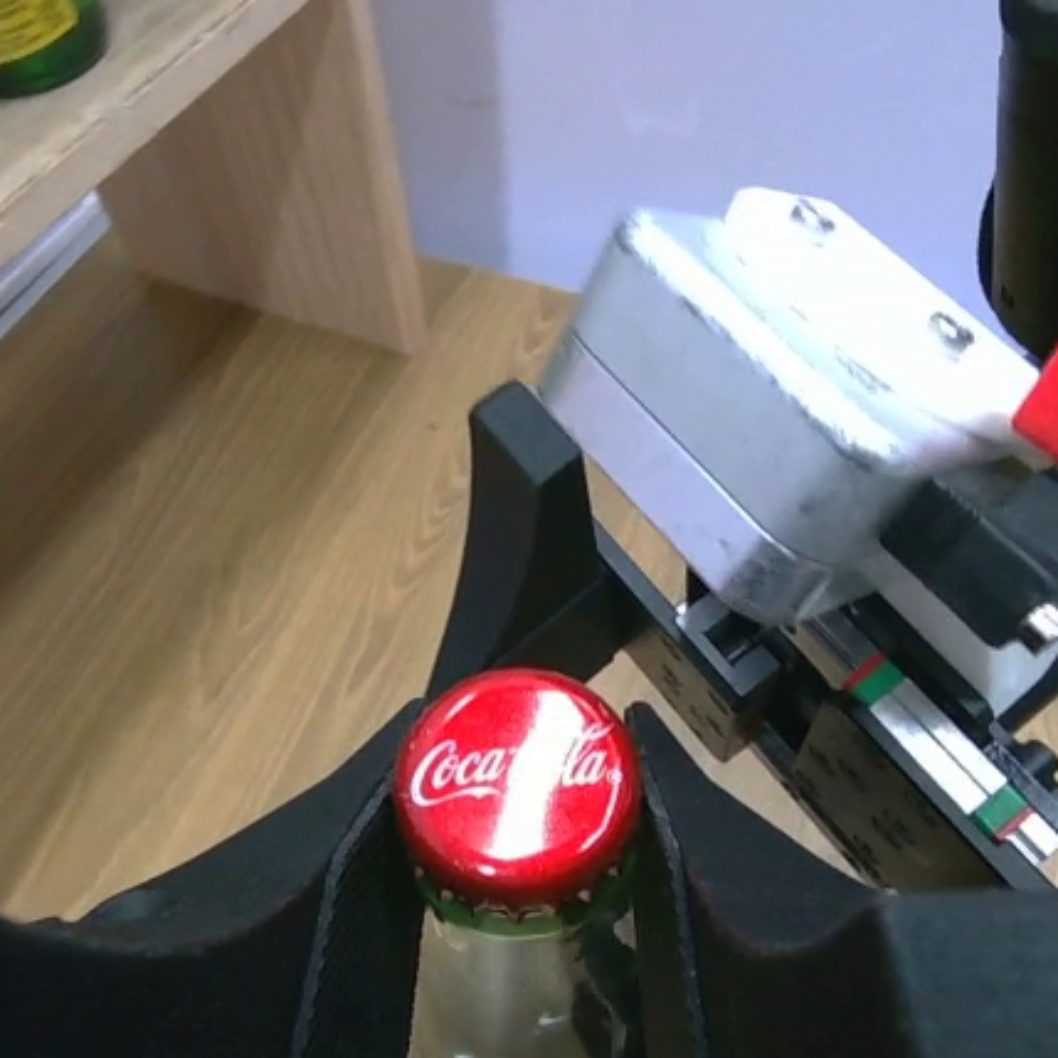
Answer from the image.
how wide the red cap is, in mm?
28
